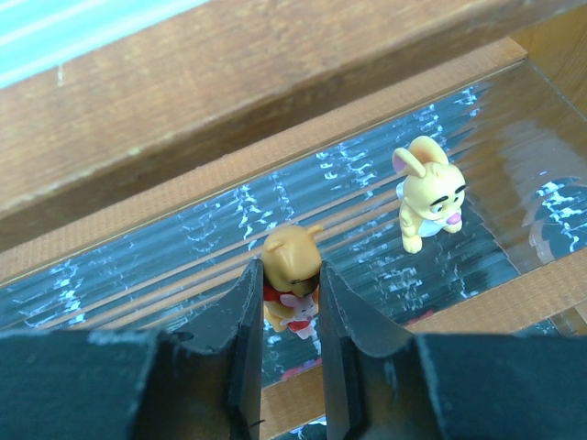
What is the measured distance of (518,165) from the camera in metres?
0.258

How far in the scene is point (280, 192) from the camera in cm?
37.2

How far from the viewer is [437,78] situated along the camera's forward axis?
21.5 centimetres

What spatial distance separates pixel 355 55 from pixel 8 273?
0.238m

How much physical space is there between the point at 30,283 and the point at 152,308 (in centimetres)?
14.9

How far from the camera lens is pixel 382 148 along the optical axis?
0.372m

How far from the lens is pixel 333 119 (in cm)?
21.7

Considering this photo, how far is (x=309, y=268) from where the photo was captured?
5.42 inches

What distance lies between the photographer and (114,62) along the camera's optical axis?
0.163 ft

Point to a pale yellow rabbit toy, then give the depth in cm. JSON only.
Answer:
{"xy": [429, 192], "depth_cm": 13.8}

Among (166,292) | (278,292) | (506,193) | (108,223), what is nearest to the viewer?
(278,292)

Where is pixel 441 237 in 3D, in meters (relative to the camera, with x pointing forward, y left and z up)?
(0.325, -0.131, -0.013)

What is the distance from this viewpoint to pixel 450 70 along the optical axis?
215mm

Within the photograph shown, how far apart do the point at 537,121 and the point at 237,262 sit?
0.265 metres

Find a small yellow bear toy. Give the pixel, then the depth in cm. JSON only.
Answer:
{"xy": [292, 257], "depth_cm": 13.5}

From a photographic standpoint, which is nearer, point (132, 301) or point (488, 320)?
point (488, 320)

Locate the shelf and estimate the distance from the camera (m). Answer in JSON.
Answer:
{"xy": [183, 101], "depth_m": 0.046}

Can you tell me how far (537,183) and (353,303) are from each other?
0.225m

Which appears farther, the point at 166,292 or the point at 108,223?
the point at 166,292

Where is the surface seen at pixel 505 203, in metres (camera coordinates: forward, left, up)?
(0.290, -0.170, 0.017)
